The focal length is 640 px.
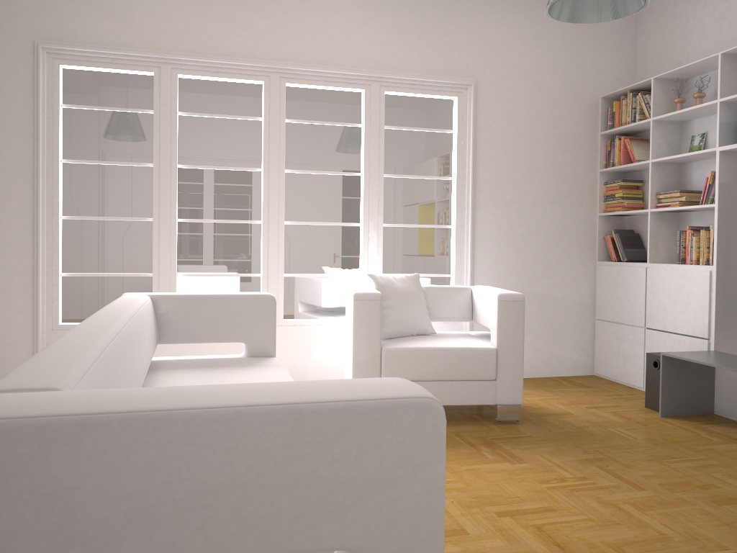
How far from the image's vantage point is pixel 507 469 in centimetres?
323

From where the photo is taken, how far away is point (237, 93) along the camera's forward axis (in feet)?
16.0

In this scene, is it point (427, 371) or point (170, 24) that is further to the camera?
point (170, 24)

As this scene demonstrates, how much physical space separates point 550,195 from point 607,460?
2.74 m

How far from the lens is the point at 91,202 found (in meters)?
4.63

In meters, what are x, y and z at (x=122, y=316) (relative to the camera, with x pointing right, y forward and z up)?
(-0.86, 2.23, -0.19)

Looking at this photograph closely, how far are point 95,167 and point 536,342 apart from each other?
3825 millimetres

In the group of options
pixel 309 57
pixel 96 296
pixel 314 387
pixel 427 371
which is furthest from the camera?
pixel 309 57

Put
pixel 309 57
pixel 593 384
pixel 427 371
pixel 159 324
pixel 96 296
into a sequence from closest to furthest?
pixel 159 324, pixel 427 371, pixel 96 296, pixel 309 57, pixel 593 384

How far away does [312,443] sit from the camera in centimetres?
106

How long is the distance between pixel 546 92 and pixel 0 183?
4339 mm

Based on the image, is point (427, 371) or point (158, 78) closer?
point (427, 371)

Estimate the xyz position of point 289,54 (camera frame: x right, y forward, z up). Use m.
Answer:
(-0.61, 4.93, 1.61)

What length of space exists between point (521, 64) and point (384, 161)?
1.48 metres

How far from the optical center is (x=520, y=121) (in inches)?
215

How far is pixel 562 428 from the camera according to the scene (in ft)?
13.1

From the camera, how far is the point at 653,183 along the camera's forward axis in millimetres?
5030

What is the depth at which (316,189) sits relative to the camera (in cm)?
506

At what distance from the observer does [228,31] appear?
15.8 ft

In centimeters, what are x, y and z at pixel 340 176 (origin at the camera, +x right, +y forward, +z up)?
(-23, 511, 70)

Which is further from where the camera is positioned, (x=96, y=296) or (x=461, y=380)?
(x=96, y=296)

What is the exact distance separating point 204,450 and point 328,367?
4.09 m

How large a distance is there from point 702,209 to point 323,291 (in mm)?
2928
